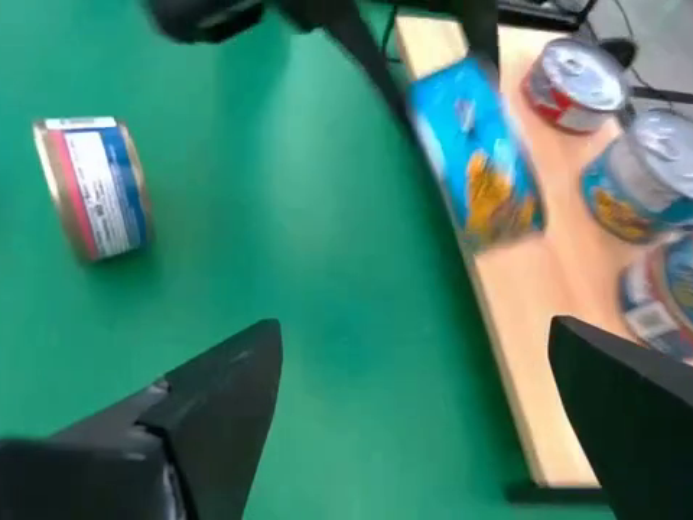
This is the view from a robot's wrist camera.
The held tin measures 3.4 cm across.
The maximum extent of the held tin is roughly 7.2 cm.
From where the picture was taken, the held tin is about 17.1 cm away.
